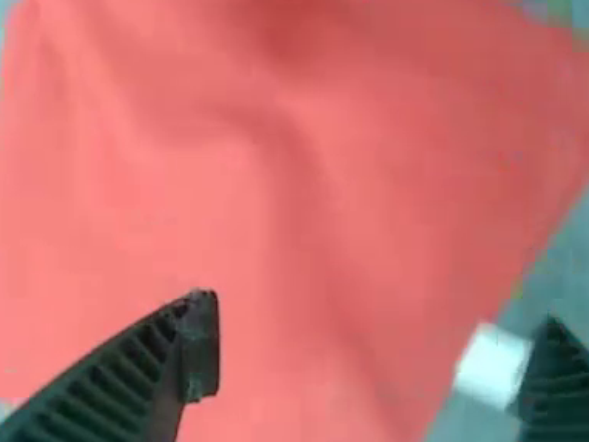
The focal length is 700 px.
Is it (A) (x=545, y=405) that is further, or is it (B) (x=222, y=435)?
(B) (x=222, y=435)

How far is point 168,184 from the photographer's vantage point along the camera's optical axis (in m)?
0.204

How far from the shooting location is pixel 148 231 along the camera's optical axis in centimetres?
21.2

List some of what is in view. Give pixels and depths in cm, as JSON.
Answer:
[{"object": "plain red folded shirt", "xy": [269, 184], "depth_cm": 20.1}]

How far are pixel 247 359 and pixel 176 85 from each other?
89 mm

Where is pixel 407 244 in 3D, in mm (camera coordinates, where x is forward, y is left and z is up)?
(208, -33, -7)

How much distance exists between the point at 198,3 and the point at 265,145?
43 mm

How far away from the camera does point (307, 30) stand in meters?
0.190

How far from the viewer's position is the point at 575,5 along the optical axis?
0.187m

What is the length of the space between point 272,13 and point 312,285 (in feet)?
0.265

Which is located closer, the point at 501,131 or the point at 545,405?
the point at 545,405

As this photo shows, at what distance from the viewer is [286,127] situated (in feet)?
0.650

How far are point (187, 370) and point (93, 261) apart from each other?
11.0cm

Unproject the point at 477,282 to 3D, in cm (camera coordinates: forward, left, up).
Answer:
(21.2, -5.4, -1.8)

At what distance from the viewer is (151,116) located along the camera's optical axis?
197 millimetres

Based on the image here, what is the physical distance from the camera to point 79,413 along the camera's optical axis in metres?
0.096

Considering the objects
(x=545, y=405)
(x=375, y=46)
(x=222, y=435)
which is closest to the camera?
(x=545, y=405)

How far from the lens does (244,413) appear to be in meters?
0.232
